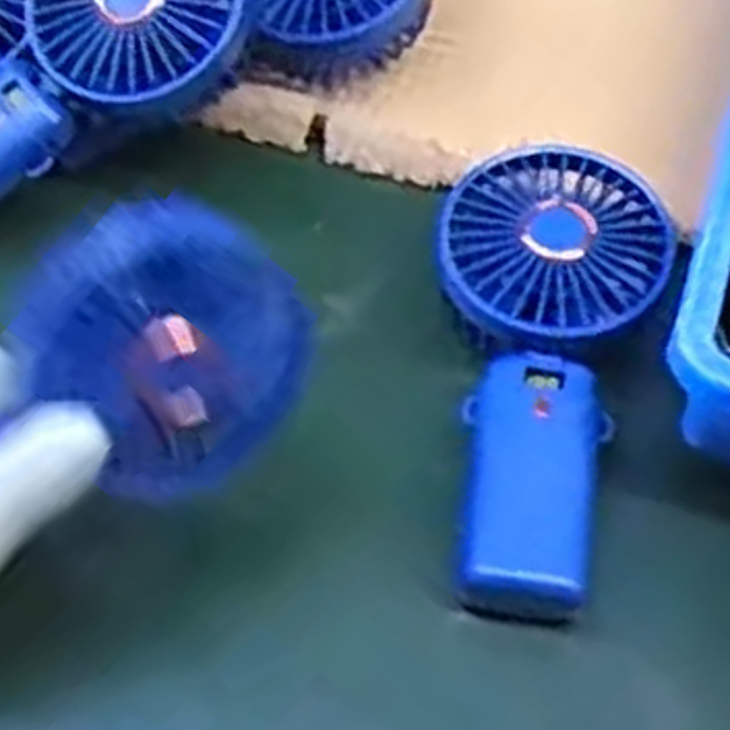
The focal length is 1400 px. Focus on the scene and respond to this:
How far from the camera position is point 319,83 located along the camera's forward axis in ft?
2.03

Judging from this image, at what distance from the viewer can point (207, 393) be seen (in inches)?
16.94

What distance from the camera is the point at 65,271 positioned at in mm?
396

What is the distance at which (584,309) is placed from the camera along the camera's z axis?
1.686ft

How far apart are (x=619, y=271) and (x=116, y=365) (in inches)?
8.16

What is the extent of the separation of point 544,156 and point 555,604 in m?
0.18

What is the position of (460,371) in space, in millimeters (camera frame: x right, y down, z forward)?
(38, 2, 554)

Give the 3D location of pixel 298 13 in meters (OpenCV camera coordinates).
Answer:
(-0.027, -0.146, 0.580)

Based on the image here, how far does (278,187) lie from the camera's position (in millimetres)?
607

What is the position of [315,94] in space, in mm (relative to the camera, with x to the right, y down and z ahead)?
(-22, -119, 613)

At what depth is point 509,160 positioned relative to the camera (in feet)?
1.81

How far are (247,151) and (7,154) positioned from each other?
0.351ft

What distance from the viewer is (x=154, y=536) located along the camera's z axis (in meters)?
0.48

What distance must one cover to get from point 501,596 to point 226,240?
152 mm

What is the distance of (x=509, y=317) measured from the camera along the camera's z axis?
0.51 metres

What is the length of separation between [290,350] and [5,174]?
0.18 m

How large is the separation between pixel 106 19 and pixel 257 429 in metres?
0.19

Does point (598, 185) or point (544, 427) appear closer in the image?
point (544, 427)

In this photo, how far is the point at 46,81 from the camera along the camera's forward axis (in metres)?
0.56
